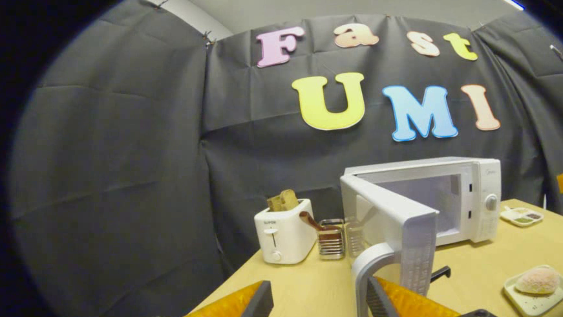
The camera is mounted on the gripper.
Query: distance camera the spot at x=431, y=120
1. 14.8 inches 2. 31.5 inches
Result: 2.
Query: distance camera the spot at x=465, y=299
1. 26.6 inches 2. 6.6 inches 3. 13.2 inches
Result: 2.
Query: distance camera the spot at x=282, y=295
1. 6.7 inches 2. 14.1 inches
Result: 2.
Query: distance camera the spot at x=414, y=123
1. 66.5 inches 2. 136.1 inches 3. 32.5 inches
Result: 3.
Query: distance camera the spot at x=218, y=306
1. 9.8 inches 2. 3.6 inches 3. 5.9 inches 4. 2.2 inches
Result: 2.
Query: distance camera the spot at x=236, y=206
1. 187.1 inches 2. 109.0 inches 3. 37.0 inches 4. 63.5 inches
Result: 3.
